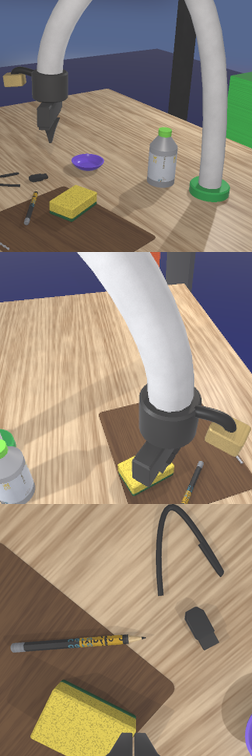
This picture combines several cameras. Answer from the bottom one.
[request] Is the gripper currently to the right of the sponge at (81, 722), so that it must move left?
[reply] yes
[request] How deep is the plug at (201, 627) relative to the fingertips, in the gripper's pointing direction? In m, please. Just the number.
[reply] 0.111
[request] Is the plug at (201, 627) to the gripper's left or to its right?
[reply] right
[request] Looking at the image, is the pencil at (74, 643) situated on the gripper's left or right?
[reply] left
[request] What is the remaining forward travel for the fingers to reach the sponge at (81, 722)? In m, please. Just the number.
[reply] 0.095
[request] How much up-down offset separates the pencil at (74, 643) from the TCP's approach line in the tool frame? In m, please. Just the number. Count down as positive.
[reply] -0.029
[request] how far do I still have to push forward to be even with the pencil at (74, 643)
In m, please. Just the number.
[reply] 0.113
